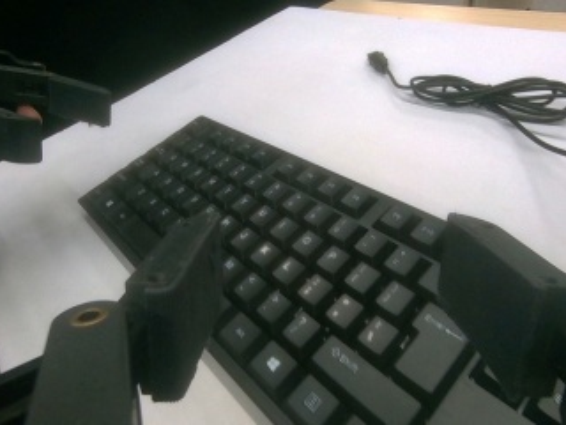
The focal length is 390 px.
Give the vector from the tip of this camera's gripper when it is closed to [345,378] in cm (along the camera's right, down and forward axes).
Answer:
(1.3, 6.0, 4.2)

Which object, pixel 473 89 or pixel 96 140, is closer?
pixel 473 89

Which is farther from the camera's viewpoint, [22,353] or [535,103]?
[535,103]

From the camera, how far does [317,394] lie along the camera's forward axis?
153 millimetres

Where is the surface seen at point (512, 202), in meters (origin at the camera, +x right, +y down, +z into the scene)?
(0.135, -0.006, 0.220)

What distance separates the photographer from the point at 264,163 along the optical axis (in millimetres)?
270

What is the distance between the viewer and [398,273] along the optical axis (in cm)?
18.1

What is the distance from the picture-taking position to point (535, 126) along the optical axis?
0.858 feet

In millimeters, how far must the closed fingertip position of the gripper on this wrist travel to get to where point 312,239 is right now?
97

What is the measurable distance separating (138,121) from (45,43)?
0.164 m

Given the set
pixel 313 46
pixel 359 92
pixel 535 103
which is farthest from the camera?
pixel 313 46

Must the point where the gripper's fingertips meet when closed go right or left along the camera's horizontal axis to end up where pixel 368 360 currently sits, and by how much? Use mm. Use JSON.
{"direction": "right", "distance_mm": 24}

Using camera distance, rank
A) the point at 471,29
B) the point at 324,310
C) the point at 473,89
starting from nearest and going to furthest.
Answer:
the point at 324,310 → the point at 473,89 → the point at 471,29

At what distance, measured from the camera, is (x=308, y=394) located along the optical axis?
0.154 m

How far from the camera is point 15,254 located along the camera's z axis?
0.988ft

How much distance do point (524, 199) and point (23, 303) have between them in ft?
1.064

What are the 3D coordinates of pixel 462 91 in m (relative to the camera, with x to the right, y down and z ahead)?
(0.142, -0.096, 0.299)

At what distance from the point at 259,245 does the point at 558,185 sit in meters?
0.180

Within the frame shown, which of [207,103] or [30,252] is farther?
[207,103]

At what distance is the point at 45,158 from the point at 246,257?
30.4cm

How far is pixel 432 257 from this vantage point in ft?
0.608

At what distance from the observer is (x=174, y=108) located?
0.416 meters

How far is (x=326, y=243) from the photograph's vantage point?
206 mm

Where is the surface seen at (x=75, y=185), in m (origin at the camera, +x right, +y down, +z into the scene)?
(-0.187, -0.025, 0.353)

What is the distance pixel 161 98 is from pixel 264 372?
0.365 m

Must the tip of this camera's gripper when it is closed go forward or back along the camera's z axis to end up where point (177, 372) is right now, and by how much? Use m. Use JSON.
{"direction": "back", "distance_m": 0.041}

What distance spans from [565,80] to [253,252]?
276 mm
